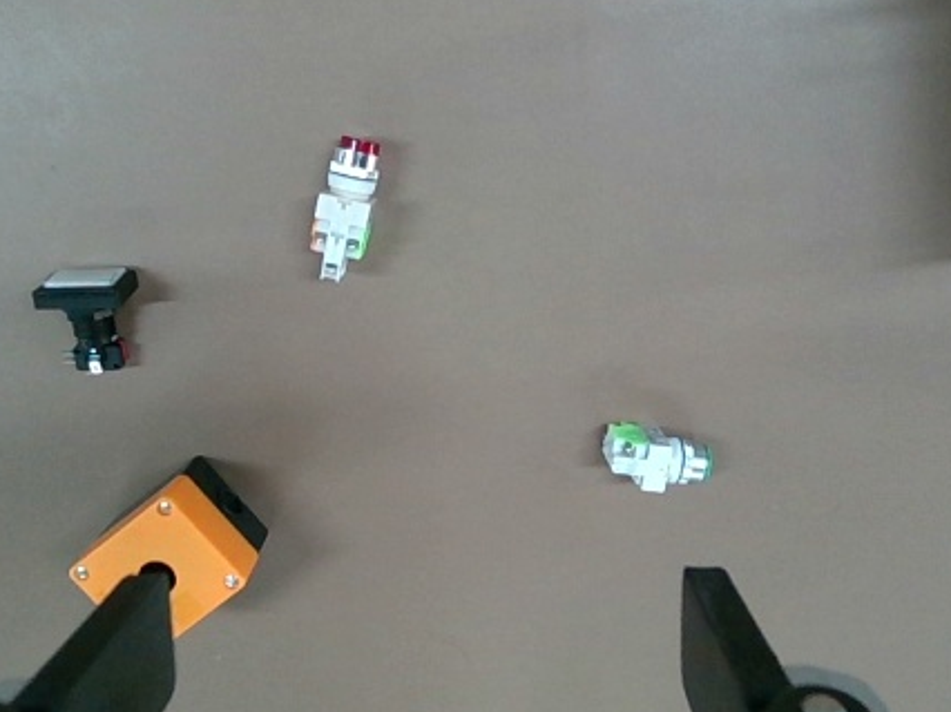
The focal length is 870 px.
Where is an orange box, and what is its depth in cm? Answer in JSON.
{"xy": [173, 547], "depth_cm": 49.5}
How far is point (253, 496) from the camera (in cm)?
55.8
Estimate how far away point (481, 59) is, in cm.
51.1
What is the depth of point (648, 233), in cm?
53.3
